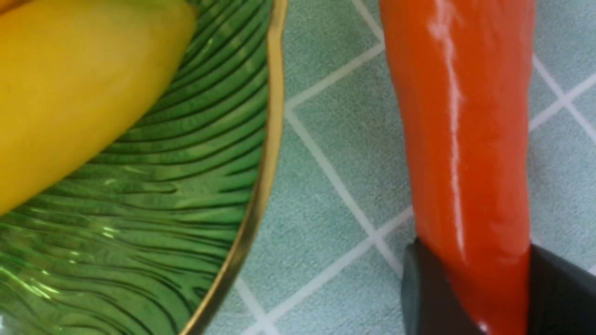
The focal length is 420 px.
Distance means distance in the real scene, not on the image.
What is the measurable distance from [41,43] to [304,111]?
0.069m

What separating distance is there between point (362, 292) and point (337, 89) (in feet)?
0.204

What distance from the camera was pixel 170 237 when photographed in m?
0.109

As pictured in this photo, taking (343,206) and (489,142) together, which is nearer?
(489,142)

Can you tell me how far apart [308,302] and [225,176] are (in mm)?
43

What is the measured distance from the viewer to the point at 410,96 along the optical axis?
9.7 centimetres

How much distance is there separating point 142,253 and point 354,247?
58 mm

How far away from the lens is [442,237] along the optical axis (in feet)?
0.324

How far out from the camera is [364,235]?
0.126m

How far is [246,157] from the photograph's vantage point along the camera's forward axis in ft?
0.370

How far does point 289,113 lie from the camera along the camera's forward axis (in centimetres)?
12.8

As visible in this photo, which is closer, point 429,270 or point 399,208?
point 429,270

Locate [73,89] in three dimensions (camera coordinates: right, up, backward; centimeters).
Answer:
(-4.8, 1.8, -8.7)

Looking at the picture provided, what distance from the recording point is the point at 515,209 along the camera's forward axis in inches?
3.74

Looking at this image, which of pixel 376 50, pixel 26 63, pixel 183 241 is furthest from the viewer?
pixel 376 50

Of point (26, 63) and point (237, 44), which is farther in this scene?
point (237, 44)

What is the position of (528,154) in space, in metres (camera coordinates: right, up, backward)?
(0.072, 0.007, -0.138)

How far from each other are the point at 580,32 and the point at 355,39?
0.081m

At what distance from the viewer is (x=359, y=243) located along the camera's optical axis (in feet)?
0.412

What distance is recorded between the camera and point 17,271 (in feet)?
0.343

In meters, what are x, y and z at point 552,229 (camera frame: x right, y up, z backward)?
(0.078, -0.017, -0.135)

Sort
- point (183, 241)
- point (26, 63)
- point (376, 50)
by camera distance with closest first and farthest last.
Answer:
point (26, 63) < point (183, 241) < point (376, 50)
